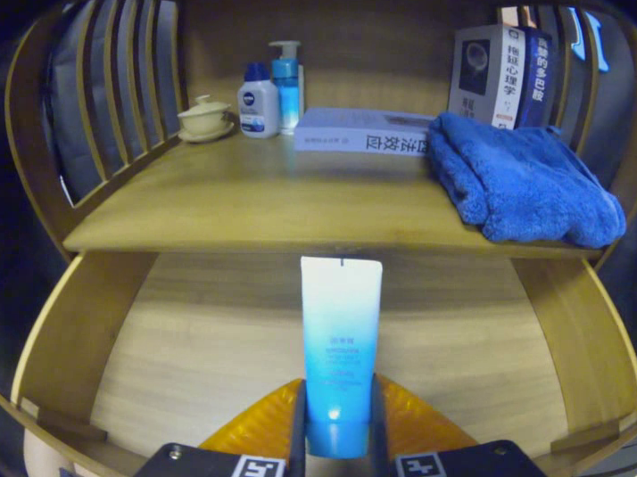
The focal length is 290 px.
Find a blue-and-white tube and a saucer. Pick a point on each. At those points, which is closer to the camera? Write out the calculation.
Blue-and-white tube: at (340, 333), depth ≈ 12.4 cm
Saucer: at (207, 137), depth ≈ 35.7 cm
Depths: 12.4 < 35.7
Closer to the camera: blue-and-white tube
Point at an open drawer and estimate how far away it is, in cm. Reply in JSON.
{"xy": [190, 359], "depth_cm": 24.2}
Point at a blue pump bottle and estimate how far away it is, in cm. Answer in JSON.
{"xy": [286, 83], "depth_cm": 32.6}
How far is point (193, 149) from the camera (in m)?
0.349
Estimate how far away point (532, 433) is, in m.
0.185
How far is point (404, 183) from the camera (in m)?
0.259
